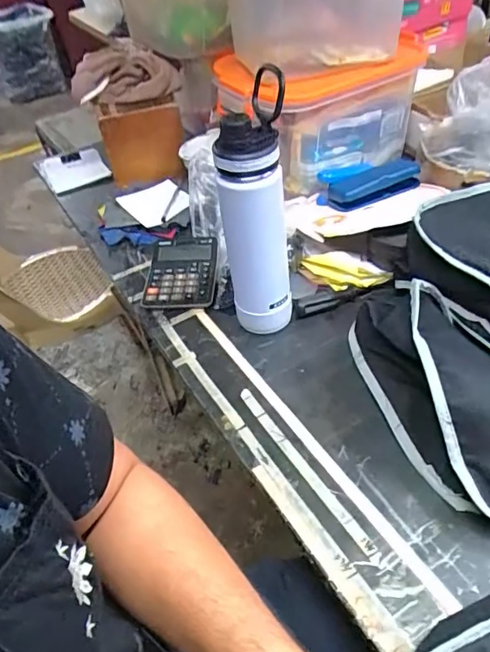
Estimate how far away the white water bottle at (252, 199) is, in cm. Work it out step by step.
Endpoints: (260, 66), (270, 334)
Real span ~ 31.5 cm
Apparent span = sqrt((270 - 260)**2 + (334 - 66)**2) = 268 px
Focal length ~ 500 px
Distance from the camera = focal length * real span / apparent span = 500 * 31.5 / 268 = 58.8 cm
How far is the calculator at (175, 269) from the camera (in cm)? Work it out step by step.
Endpoints: (144, 286), (216, 286)
Real span ~ 10.7 cm
Apparent span = 216 - 144 = 72 px
Distance from the camera = focal length * real span / apparent span = 500 * 10.7 / 72 = 74.3 cm
